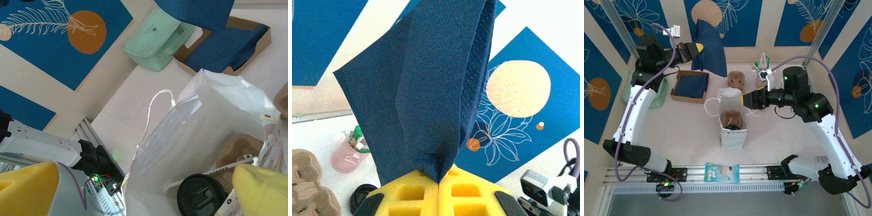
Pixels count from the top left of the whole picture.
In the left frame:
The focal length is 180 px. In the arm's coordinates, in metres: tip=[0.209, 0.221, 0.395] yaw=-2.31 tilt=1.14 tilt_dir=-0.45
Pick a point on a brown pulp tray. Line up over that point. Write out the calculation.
Brown pulp tray: pixel (234, 153)
Spot straight below the gripper: (243, 212)
Gap right in the picture ≈ 0.017 m (measured parallel to the ground, though from here the point appears left of the landing spot)
Gap up in the picture ≈ 0.113 m
Picture right, in the arm's axes = (cos(yaw), sin(yaw)) = (cos(-2.31), sin(-2.31)) = (-0.674, -0.739)
Picture up, in the arm's axes = (-sin(yaw), cos(yaw)) = (0.739, -0.674)
Move = gap right × picture right + gap up × picture up = 0.017 × (-0.674, -0.739) + 0.113 × (0.739, -0.674) = (0.072, -0.089) m
New position = tip + move = (0.209, 0.221) + (0.072, -0.089) = (0.281, 0.132) m
Length of the move = √(0.072² + (-0.089)²) = 0.114 m
Lined up before the move (within 0.02 m)? 0.114 ≥ 0.02, so no
